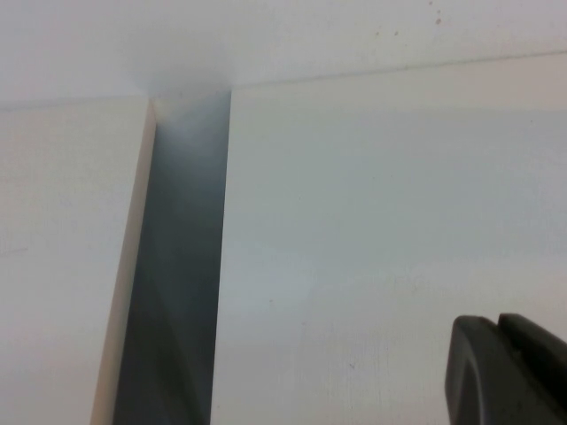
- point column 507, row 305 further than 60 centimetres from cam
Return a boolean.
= false
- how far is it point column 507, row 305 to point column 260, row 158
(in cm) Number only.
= 24.3
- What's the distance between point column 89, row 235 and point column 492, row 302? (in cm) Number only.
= 29.1
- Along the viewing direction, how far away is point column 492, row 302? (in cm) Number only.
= 31.9
